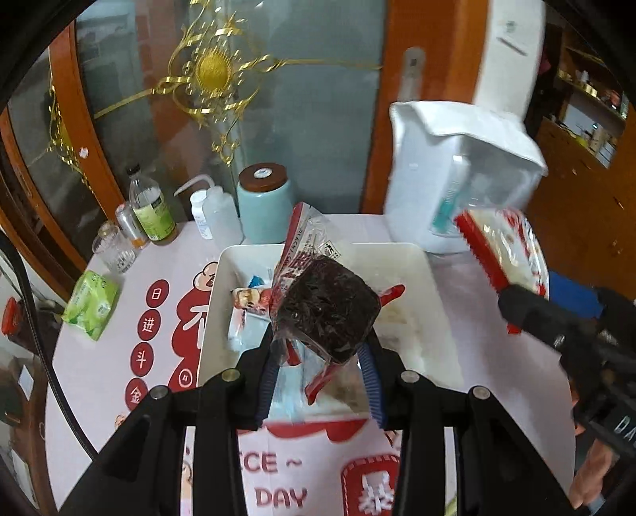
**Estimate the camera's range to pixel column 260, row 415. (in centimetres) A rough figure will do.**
around 7 centimetres

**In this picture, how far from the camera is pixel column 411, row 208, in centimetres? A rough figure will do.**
around 37 centimetres

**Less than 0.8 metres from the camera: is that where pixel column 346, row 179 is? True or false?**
true

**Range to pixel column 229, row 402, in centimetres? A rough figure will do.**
around 6 centimetres

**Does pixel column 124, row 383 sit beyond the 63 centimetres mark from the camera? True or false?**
false

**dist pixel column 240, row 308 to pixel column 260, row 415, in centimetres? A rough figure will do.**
around 28 centimetres

